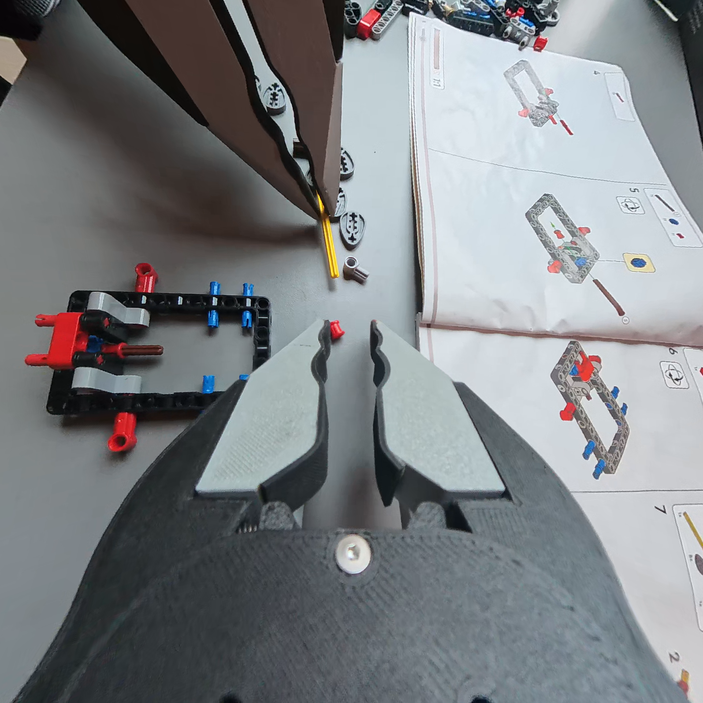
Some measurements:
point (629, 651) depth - 4.3 centimetres
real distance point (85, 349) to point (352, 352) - 11.6 centimetres
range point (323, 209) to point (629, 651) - 18.5 centimetres
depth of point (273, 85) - 19.5 centimetres
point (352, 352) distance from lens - 15.8 centimetres
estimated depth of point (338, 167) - 14.7 centimetres
